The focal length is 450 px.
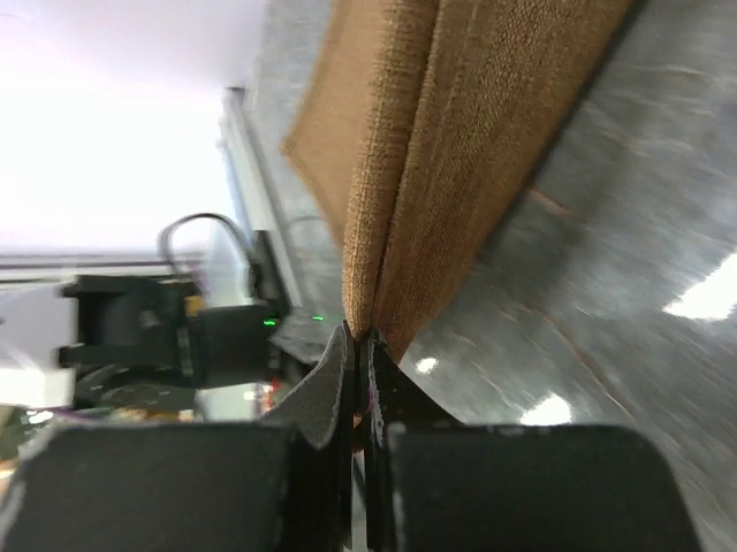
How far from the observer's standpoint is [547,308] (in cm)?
14.3

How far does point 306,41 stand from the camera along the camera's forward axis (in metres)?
0.31

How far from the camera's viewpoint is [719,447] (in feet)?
0.34

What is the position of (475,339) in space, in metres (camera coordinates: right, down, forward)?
(0.042, 0.024, 0.173)

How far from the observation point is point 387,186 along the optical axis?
11.8 centimetres

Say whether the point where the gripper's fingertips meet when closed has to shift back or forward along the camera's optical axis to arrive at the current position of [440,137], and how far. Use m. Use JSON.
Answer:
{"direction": "back", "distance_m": 0.029}

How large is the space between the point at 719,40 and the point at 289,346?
291 mm

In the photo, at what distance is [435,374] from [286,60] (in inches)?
10.97

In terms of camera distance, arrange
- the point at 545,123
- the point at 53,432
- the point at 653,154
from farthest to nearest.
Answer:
the point at 545,123 > the point at 653,154 > the point at 53,432

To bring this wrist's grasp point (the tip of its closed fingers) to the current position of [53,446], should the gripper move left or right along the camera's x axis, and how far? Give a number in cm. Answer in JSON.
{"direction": "left", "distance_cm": 2.1}

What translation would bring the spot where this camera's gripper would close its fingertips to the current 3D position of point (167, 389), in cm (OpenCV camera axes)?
(-13.0, 5.4, 14.9)

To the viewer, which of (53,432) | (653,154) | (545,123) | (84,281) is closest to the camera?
(53,432)

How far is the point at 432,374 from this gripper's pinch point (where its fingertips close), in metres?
0.06

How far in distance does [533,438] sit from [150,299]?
1.051ft

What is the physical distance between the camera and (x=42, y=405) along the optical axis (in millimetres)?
270

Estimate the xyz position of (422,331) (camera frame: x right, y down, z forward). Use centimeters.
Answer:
(2.5, 2.5, 20.4)

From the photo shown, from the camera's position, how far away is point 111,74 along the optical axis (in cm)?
46.6

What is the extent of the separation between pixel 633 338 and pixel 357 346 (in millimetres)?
75

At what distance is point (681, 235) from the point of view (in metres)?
0.11

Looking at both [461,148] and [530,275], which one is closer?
[461,148]

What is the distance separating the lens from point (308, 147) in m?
0.31

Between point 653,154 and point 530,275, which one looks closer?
point 653,154

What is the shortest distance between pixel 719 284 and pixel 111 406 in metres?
0.32

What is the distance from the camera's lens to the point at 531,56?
0.389ft

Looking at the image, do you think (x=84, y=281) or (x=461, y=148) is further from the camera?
(x=84, y=281)

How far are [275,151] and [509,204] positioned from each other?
272 mm

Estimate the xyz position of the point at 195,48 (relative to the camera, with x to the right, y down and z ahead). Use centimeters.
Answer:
(-18.3, -24.4, 47.6)
